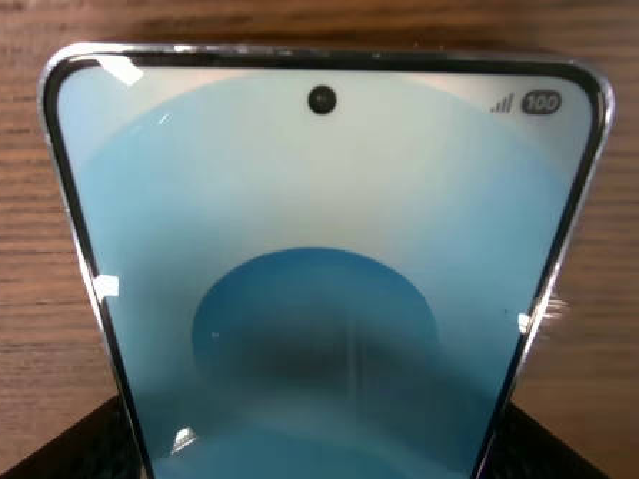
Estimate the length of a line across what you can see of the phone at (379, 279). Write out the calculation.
Real span: about 7.6 cm
Edge pixels: (85, 279), (553, 279)
Apparent span = 553 - 85 = 468 px
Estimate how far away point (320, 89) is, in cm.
6.0
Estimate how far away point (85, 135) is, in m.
0.064
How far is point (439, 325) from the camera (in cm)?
7.8
